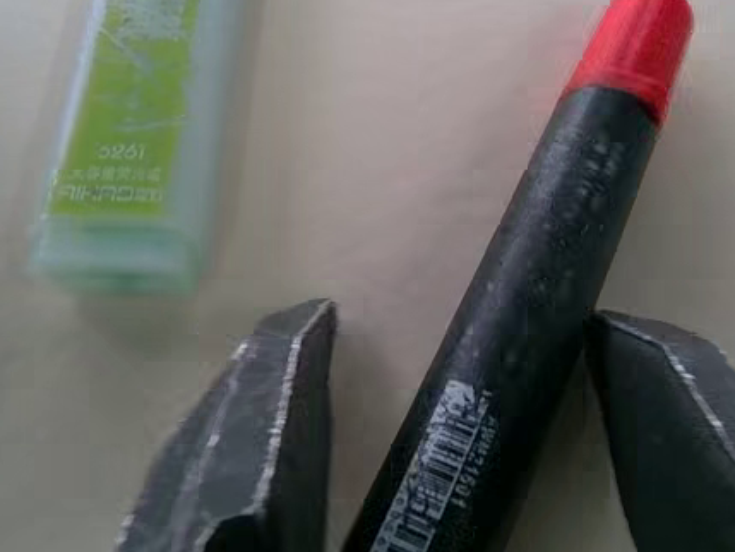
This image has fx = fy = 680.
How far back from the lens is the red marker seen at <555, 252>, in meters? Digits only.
0.092
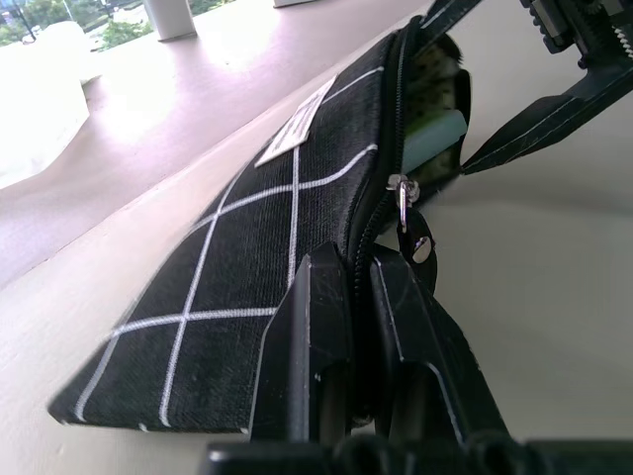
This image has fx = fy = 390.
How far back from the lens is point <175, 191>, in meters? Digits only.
0.222
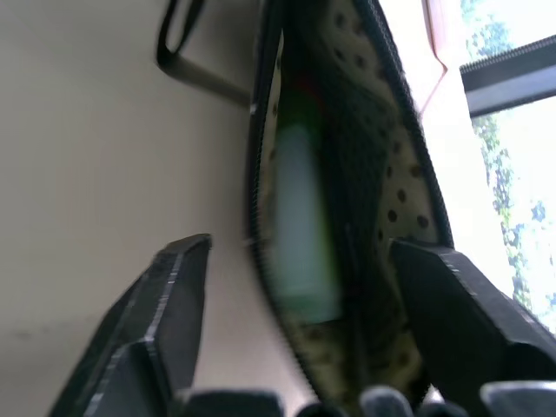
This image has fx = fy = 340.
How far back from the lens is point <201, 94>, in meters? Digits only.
0.145
